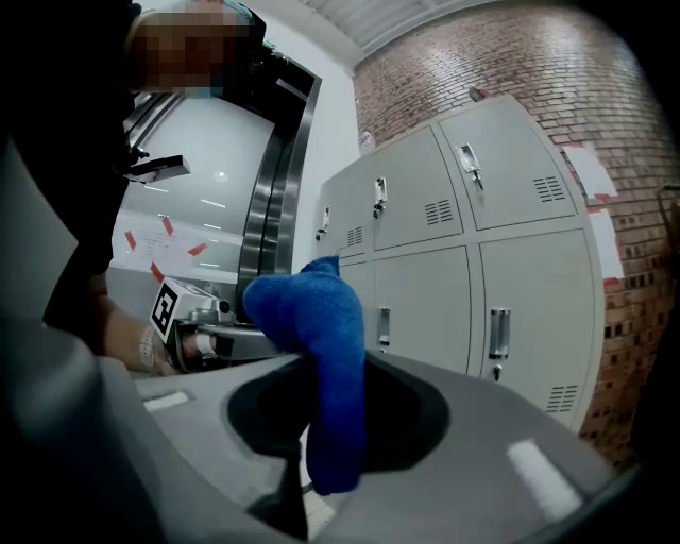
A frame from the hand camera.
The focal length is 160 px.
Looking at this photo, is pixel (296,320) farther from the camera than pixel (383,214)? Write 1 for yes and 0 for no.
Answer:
0
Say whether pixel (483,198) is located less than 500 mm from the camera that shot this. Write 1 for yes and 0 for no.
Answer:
1
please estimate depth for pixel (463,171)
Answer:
327 mm
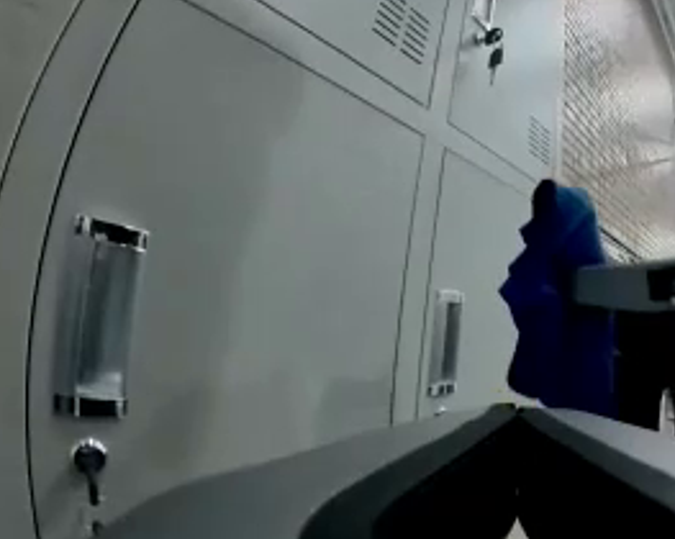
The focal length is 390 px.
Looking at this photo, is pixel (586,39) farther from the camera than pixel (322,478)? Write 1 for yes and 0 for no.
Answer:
1
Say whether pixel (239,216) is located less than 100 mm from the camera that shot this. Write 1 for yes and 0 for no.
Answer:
0
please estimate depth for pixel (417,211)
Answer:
361 mm
